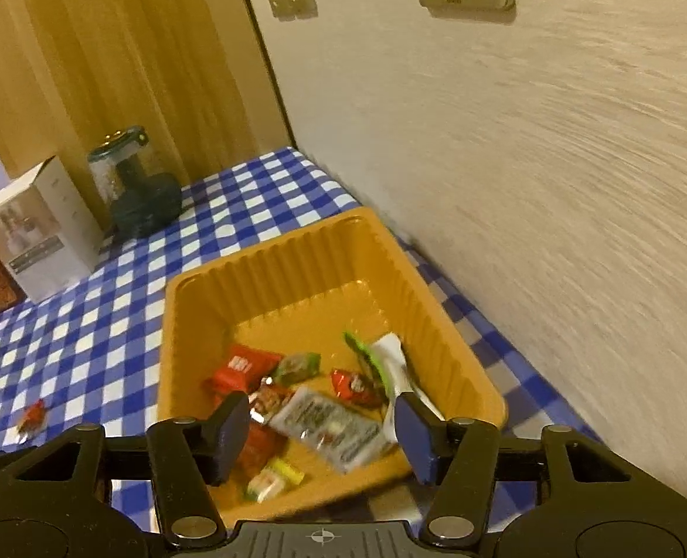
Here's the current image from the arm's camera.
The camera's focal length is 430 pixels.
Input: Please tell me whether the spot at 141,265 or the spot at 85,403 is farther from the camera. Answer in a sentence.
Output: It would be the spot at 141,265.
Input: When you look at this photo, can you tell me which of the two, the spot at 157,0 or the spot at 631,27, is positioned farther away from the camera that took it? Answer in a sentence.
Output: The farther one is the spot at 157,0.
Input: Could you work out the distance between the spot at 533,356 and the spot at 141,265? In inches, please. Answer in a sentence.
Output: I get 20.5 inches.
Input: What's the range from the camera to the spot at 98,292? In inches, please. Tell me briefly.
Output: Around 22.1 inches.
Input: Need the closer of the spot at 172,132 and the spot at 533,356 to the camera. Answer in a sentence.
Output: The spot at 533,356 is in front.
